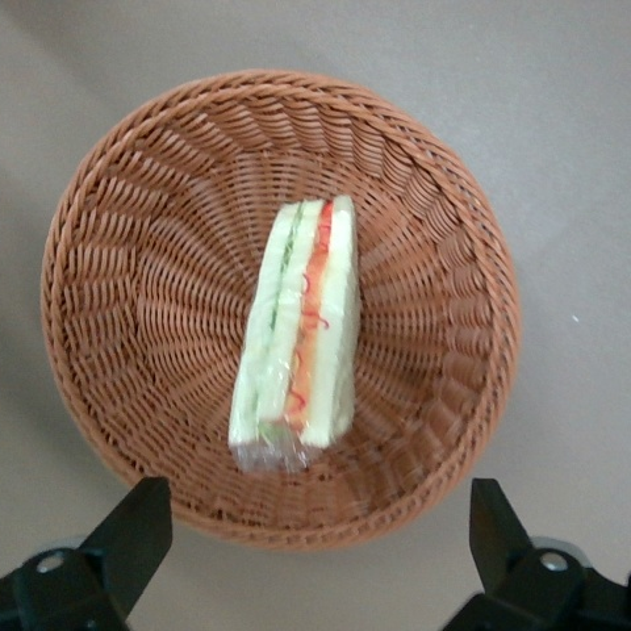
Lining up the fingers on the basket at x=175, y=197 means moving them 4.4 inches to the left and 4.1 inches up.
Pointing the fingers straight at the sandwich calls for a shift of 0.7 inches to the left and 1.2 inches up.
From the viewpoint of this photo, the sandwich is 10.0 inches away.
